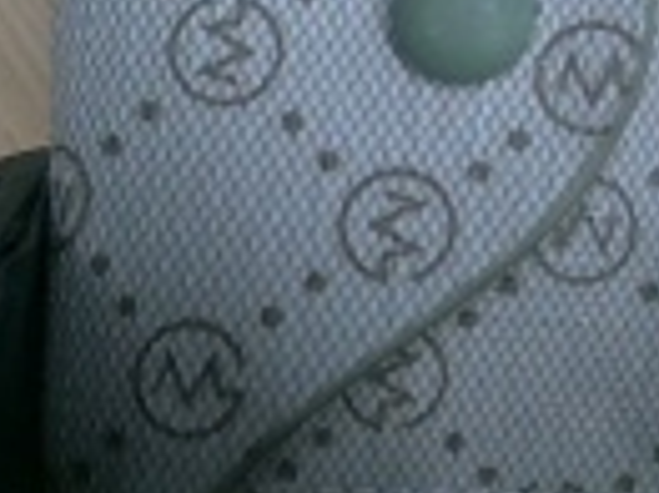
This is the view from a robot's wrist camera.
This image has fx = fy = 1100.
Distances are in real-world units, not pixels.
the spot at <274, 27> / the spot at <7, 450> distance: 0.035 m.
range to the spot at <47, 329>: 0.085 m.
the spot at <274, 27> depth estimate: 0.078 m.
